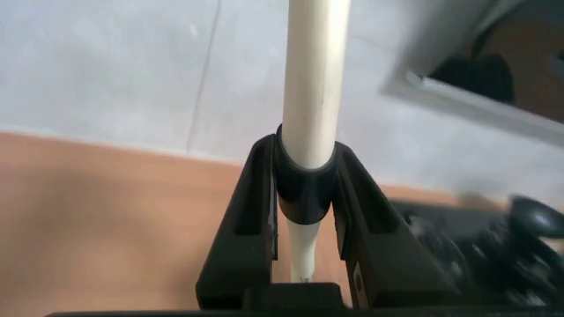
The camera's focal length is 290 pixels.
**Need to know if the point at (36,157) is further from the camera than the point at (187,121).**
no

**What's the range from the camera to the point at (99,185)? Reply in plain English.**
Maybe 22.0 in.

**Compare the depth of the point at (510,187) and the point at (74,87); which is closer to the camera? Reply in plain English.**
Should be the point at (74,87).

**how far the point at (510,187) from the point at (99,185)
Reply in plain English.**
56.8 in or so.

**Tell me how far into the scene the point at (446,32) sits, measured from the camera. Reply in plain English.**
Around 25.2 in.

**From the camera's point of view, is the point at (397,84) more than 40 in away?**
no

